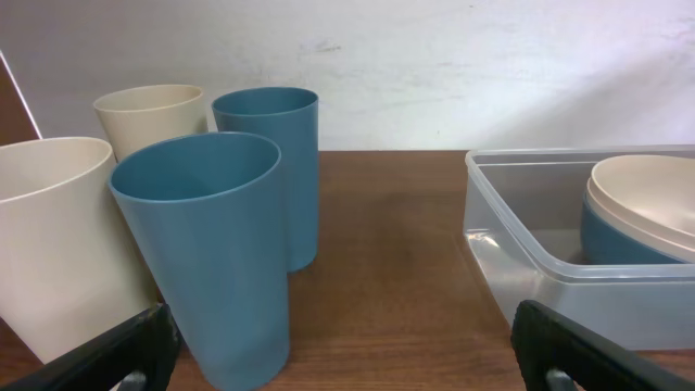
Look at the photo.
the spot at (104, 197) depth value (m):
0.21
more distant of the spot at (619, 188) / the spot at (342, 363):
spot at (619, 188)
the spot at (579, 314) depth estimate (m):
0.24
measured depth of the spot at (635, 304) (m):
0.24
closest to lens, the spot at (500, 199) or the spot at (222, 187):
spot at (222, 187)
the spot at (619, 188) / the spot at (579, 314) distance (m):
0.19
